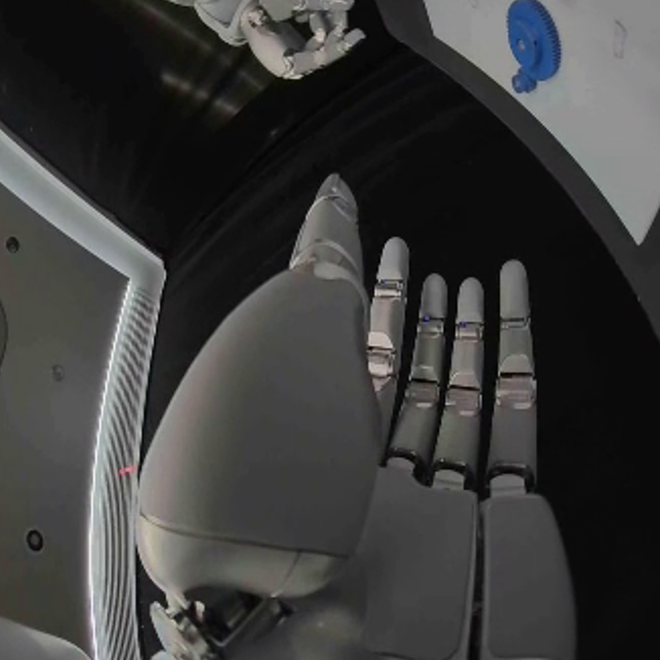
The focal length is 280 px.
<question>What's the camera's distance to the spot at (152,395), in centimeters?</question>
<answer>122.2</answer>
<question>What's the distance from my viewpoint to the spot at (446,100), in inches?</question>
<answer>27.4</answer>
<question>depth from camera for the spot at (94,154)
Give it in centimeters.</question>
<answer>93.7</answer>
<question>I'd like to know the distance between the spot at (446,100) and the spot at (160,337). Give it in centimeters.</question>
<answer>154.9</answer>
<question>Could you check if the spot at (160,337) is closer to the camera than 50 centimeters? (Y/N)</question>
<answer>N.</answer>
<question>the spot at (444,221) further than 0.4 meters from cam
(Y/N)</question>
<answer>Y.</answer>
